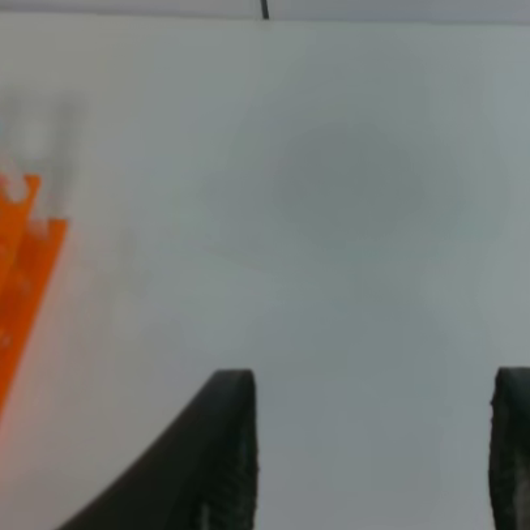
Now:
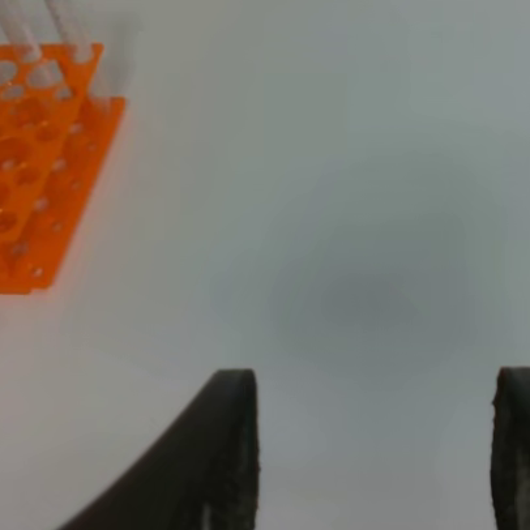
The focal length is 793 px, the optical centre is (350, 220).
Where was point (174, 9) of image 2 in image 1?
[129, 87]
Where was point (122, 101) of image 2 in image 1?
[63, 222]
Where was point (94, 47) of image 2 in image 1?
[29, 181]
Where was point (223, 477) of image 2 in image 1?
on the gripper
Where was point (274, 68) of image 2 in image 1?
[241, 184]
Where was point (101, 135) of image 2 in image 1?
[37, 271]
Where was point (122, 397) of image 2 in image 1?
out of view
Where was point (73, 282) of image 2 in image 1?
out of view
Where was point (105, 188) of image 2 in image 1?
[39, 342]
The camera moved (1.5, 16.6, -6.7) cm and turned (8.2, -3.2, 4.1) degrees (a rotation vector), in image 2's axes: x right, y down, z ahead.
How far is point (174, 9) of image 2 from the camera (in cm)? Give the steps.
In image 1: (129, 87)
Lens distortion: small
With the camera's turn undone = (129, 87) rotated by (-8.2, 3.2, -4.1) degrees = (174, 217)
Shift in y = 217 - 9 = 208 px
Pixels from centre = 217 - 220 = -3 px
Depth = (focal length × move down - pixels from centre × move ahead) / shift = (793 × 16.6 - (-3) × (-6.7)) / 208 = (13163.8 - 20.1) / 208 = 13143.7 / 208 = 63.2 cm
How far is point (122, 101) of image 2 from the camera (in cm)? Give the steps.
In image 1: (63, 222)
Lens distortion: small
With the camera's turn undone = (63, 222) rotated by (-8.2, 3.2, -4.1) degrees = (114, 354)
Shift in y = 354 - 101 = 253 px
Pixels from centre = 354 - 220 = 134 px
Depth = (focal length × move down - pixels from centre × move ahead) / shift = (793 × 16.6 - 134 × (-6.7)) / 253 = (13163.8 - (-897.8)) / 253 = 14061.6 / 253 = 55.6 cm
